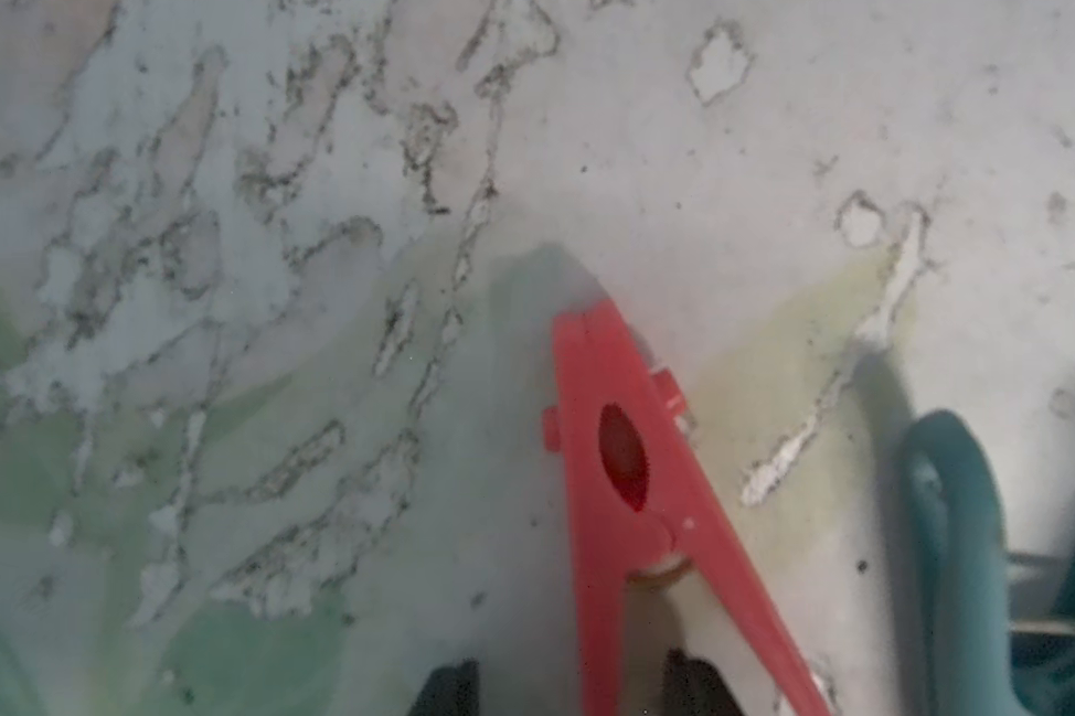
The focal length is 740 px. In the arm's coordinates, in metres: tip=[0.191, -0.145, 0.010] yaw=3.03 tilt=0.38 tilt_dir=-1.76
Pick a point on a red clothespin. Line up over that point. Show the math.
Red clothespin: at (623, 495)
Where the gripper would land: (571, 671)
Gap right in the picture ≈ 0.005 m
Gap up in the picture ≈ 0.024 m
Picture right, in the arm's axes = (cos(yaw), sin(yaw)) = (cos(3.03), sin(3.03)) = (-0.994, 0.111)
Picture up, in the arm's axes = (-sin(yaw), cos(yaw)) = (-0.111, -0.994)
Move = gap right · picture right + gap up · picture up = 0.005 · (-0.994, 0.111) + 0.024 · (-0.111, -0.994) = (-0.008, -0.023) m
Target = tip + move = (0.191, -0.145) + (-0.008, -0.023) = (0.183, -0.168) m
Length of the move = √((-0.008)² + (-0.023)²) = 0.024 m
Lined up to begin with (within 0.02 m)? 0.024 ≥ 0.02, so no
